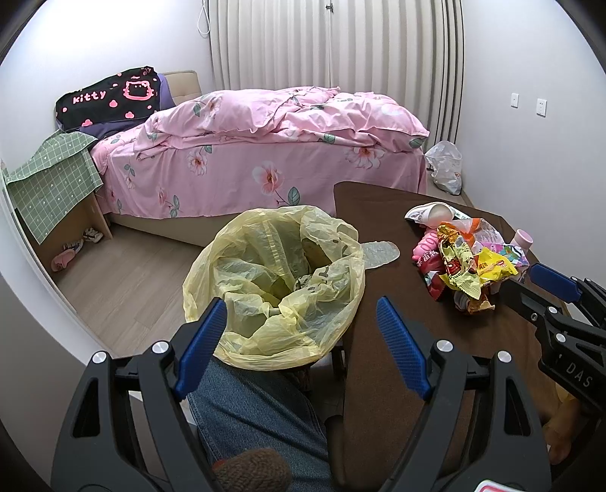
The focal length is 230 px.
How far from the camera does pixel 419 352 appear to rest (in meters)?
0.072

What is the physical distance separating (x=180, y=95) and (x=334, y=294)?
2.406 meters

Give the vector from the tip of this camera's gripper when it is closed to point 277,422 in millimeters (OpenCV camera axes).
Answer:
(-25, 170, 73)

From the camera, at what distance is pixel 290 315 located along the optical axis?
0.887 feet

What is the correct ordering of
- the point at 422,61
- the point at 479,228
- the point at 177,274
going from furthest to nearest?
the point at 422,61, the point at 177,274, the point at 479,228

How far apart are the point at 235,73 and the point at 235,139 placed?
2162mm

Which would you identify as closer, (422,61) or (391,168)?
(391,168)

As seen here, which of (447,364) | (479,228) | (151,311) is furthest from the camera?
(151,311)

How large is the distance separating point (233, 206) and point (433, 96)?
217.6cm

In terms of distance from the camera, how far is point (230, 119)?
62.1 cm

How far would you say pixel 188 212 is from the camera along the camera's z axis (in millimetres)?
961

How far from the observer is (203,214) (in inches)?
36.84

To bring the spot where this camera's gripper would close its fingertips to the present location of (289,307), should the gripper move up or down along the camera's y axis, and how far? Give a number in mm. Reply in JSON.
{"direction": "down", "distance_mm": 47}

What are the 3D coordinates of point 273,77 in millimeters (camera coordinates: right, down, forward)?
(-286, -1757, 2032)

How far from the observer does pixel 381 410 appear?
6.57 inches

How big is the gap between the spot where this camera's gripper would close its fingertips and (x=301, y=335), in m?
0.144

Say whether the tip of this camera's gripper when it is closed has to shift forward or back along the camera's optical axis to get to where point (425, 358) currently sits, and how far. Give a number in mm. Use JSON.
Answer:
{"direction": "back", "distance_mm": 63}

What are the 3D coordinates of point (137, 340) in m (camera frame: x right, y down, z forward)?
(-0.667, 0.404, 0.719)

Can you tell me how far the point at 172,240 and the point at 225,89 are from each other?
208.7cm

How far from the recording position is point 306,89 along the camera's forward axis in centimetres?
123.4

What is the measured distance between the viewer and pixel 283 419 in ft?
0.690

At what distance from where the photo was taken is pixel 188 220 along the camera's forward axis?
3.270ft

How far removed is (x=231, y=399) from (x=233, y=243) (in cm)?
24.5

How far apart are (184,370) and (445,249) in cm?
32.9

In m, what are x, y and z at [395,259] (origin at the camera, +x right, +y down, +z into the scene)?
(0.144, 0.027, 0.332)

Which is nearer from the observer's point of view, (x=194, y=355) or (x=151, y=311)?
(x=194, y=355)

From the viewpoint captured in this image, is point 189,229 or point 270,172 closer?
point 270,172
